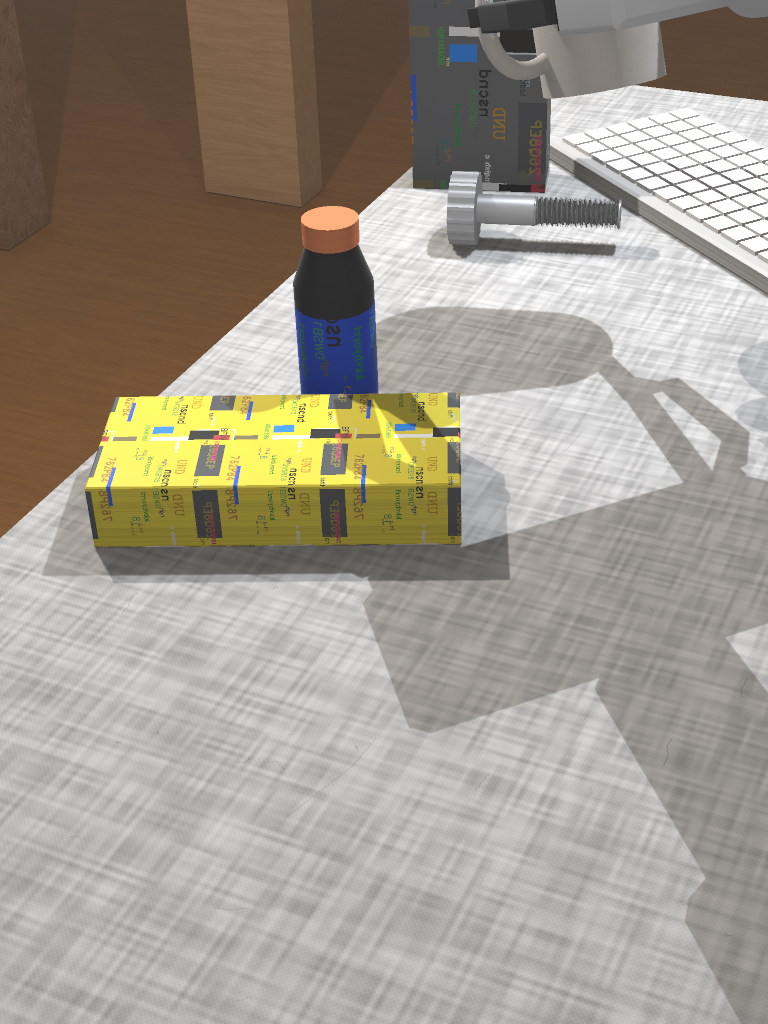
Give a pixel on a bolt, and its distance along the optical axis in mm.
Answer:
(515,210), 1045 mm

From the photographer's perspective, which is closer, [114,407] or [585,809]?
[585,809]

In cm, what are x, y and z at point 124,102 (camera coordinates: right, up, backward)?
(-52.3, 82.5, -321.9)

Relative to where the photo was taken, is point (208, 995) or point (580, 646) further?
point (580, 646)

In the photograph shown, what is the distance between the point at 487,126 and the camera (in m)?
1.11

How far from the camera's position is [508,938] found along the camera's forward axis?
586 mm

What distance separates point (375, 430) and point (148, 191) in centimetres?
214.5

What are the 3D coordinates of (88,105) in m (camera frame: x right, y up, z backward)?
(-0.594, 0.817, -3.212)

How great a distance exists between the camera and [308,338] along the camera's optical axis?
848 millimetres

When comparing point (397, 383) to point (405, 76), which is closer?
point (397, 383)

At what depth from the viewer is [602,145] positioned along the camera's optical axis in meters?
1.16

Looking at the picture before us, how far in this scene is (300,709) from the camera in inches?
27.26

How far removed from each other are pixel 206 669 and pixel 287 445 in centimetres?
13.7

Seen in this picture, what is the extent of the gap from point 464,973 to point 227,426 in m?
0.34

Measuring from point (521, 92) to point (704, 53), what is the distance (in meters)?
2.41

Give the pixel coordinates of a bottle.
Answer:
[334, 306]

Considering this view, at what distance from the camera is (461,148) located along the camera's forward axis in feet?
3.69

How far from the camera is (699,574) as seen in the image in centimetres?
76.2

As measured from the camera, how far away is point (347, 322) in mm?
839
